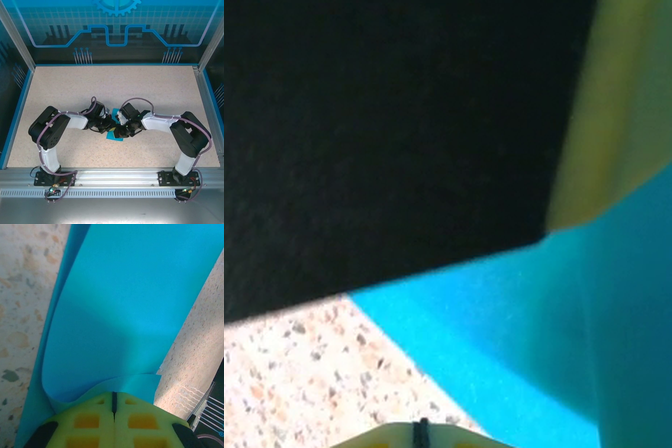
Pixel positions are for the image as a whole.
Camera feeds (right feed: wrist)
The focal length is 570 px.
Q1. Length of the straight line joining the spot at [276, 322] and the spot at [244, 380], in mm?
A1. 29 mm

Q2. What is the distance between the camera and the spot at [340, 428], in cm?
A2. 14 cm

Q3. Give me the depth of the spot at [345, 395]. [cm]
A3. 14 cm

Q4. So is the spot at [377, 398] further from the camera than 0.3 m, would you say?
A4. no

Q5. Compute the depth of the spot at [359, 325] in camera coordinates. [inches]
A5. 5 in

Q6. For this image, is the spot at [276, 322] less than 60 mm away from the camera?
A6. no

